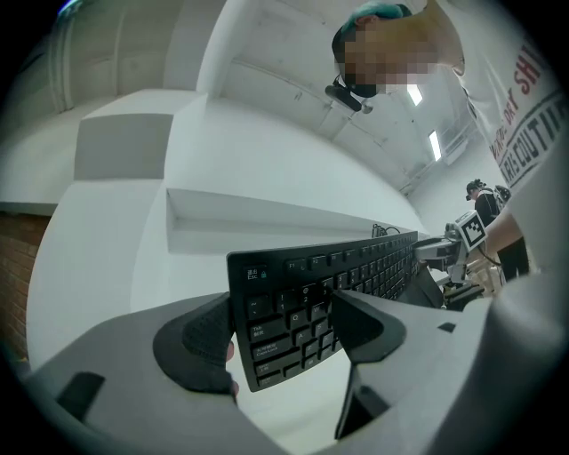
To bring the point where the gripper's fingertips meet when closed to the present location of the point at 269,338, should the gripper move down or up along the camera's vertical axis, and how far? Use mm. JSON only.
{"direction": "down", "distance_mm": 22}

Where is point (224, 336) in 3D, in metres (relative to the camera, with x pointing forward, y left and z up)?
(0.061, 0.036, -0.064)

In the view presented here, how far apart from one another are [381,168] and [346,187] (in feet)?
3.982

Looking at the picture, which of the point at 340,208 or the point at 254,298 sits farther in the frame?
the point at 340,208

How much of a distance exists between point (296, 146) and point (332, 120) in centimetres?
64.9

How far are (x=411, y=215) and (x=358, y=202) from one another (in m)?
1.788

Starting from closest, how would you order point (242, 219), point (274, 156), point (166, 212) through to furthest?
point (166, 212) < point (242, 219) < point (274, 156)

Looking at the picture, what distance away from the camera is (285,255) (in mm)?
85

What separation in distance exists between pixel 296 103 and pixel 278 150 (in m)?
0.651

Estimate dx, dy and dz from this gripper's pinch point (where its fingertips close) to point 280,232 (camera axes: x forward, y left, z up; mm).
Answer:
(521, 34, 27)

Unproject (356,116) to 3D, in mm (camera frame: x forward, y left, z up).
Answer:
(967, -661, 1041)

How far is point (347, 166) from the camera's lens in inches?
42.08

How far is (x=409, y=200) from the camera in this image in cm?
207.7

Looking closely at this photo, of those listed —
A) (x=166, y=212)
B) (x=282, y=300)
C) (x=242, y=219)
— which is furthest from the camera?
(x=242, y=219)

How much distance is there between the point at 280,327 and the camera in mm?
79

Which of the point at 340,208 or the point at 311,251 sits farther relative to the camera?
the point at 340,208

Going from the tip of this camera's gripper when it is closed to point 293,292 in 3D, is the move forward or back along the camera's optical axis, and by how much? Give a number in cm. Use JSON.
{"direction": "back", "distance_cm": 2.6}

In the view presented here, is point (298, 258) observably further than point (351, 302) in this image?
Yes

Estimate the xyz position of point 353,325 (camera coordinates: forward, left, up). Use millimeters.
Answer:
(61, -38, -56)

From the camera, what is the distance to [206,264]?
0.411 m

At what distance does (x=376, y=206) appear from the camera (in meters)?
0.998

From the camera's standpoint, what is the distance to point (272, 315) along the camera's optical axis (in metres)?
0.077

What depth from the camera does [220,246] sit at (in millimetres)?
468

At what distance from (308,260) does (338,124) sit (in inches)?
58.97

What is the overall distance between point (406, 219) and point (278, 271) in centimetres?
215.3

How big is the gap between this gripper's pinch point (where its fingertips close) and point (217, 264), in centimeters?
41.1

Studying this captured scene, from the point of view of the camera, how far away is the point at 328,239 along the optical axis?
766 mm
